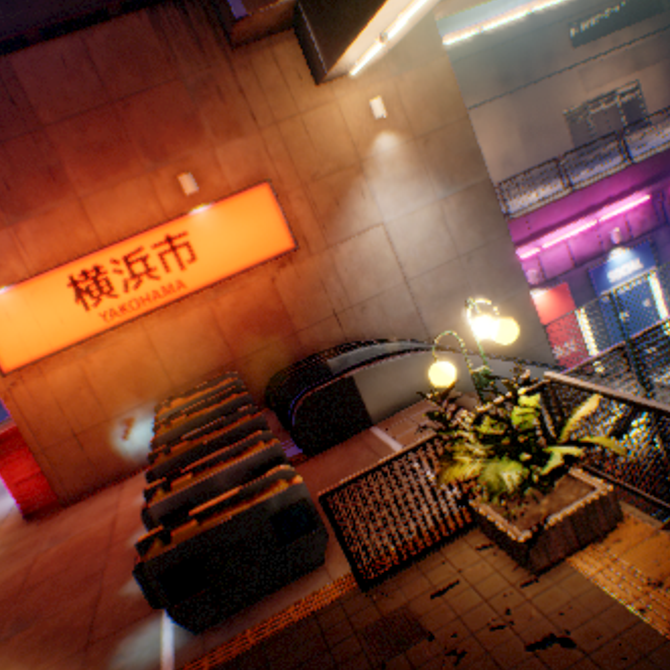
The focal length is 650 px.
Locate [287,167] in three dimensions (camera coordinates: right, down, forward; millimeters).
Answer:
(-1045, -3766, 14864)

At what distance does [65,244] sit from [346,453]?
7.73 m

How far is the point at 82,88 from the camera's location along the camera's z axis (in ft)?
45.1

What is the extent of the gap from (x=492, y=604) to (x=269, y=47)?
12.7 metres

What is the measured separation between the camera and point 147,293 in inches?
561

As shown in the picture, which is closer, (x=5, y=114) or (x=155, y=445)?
(x=155, y=445)

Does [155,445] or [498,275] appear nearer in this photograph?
[155,445]

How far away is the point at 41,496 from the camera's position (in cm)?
1450

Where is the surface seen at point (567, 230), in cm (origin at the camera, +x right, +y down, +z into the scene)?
(773, -343, 2122)

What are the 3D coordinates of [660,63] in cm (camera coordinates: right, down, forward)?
(2290, -1892, 4489)

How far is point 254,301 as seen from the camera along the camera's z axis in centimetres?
1499

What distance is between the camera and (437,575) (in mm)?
6491

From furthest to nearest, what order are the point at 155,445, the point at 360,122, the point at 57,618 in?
the point at 360,122, the point at 155,445, the point at 57,618

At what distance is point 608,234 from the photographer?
21.8 metres

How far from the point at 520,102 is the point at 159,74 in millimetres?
34281

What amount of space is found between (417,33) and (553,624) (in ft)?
45.1

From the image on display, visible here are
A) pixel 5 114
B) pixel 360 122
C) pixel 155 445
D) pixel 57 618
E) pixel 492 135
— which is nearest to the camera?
pixel 57 618

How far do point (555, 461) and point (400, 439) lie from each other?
4.73 metres

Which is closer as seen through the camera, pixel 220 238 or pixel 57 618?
pixel 57 618

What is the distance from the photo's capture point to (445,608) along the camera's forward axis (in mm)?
5968

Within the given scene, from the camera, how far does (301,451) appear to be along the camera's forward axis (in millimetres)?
11473

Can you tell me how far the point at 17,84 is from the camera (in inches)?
530

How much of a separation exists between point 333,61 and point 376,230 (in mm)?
3939
